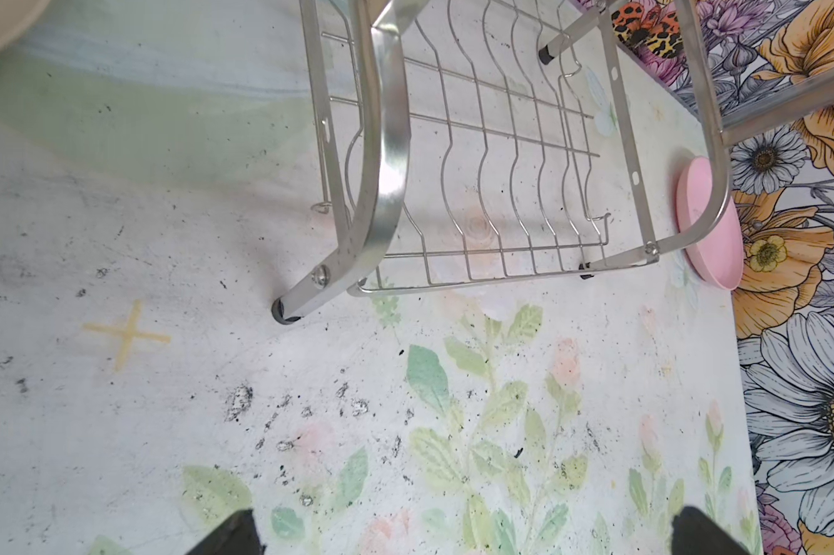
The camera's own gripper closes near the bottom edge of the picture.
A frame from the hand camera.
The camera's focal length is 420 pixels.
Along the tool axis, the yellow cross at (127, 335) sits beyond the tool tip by 11.4 centimeters.
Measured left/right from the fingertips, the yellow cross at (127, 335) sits 16.2 centimeters to the left.
